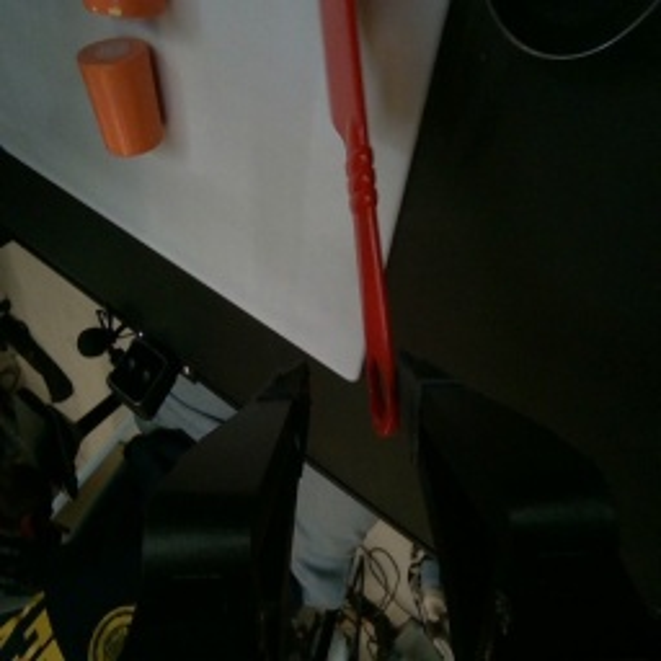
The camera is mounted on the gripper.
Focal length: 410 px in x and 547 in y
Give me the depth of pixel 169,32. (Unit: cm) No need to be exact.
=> 21
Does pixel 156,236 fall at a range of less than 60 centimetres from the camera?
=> Yes
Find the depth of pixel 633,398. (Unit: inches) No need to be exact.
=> 7
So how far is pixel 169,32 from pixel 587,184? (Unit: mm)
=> 200
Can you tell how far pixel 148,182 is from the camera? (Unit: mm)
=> 267
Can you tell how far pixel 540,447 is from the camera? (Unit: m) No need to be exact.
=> 0.08
